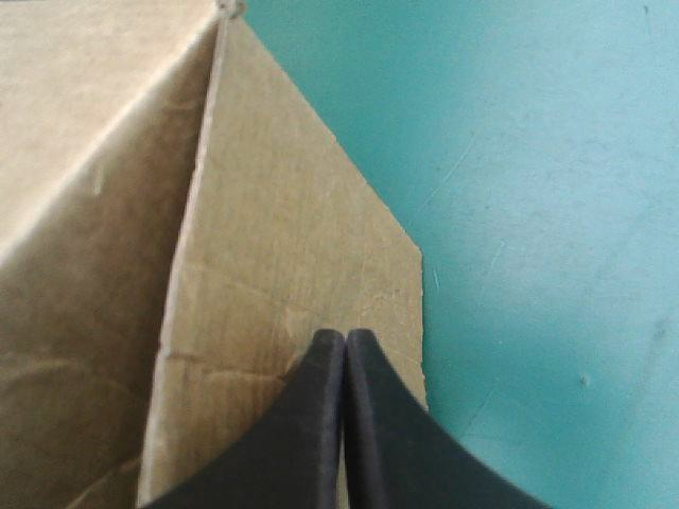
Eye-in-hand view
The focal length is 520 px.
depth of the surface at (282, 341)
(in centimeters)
12.0 centimeters
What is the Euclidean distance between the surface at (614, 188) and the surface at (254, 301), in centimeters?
19.2 centimeters
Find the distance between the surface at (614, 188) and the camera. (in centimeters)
23.6 centimeters
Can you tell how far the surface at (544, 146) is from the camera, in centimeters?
25.0 centimeters
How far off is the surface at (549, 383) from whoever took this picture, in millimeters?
232 millimeters
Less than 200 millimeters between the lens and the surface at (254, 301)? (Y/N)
Y
